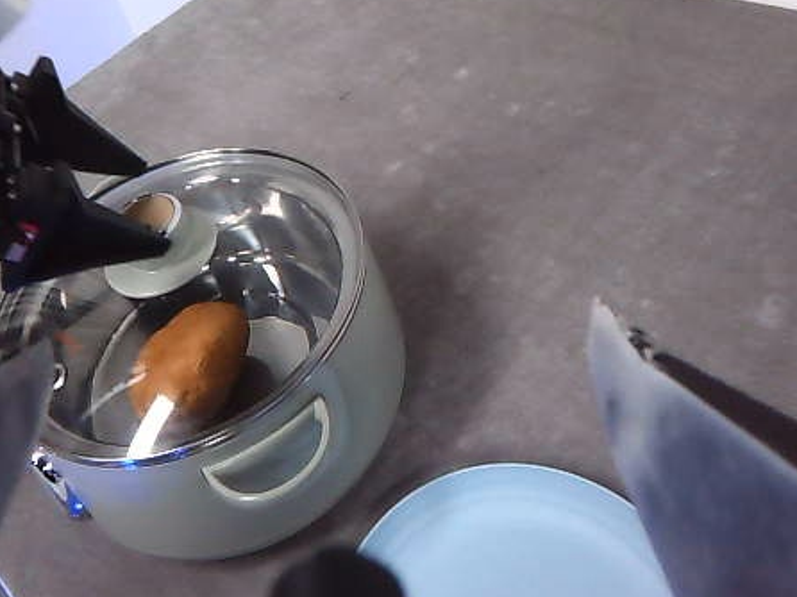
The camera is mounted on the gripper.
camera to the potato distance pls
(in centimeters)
49.3

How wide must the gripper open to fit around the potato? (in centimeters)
6.4

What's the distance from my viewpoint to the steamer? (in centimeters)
43.5

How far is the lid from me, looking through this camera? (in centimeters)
58.0

